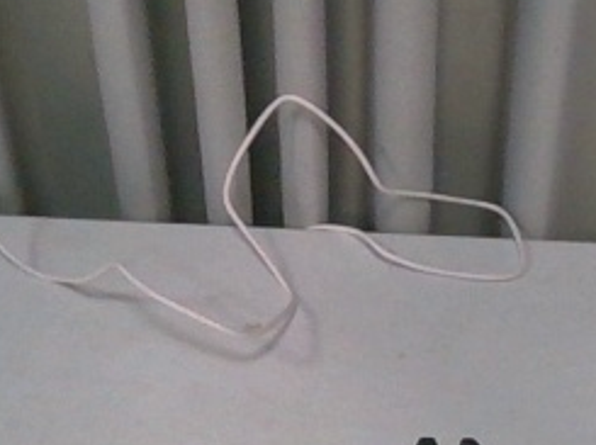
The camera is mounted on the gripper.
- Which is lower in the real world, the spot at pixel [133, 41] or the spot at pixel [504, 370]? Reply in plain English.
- The spot at pixel [504, 370] is lower.
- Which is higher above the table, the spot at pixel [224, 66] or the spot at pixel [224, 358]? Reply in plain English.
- It's the spot at pixel [224, 66].
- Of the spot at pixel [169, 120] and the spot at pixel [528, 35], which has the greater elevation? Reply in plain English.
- It's the spot at pixel [528, 35].
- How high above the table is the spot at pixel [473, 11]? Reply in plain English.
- Its height is 4.7 inches.
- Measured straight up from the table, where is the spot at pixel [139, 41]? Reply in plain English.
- Its height is 3.8 inches.
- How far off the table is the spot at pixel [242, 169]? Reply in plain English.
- It's 1.2 inches up.
